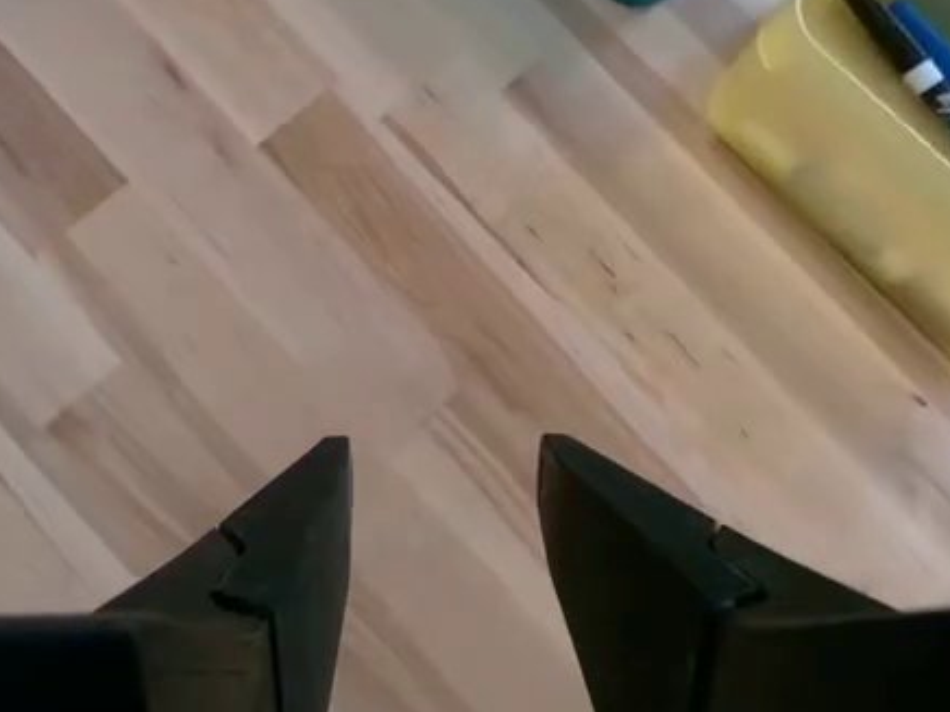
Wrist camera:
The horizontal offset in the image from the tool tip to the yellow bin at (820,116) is 6 inches right.
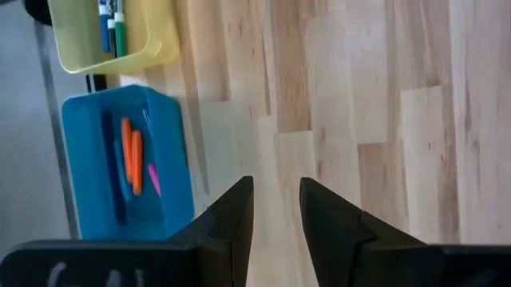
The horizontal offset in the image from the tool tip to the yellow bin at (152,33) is 5 inches left.
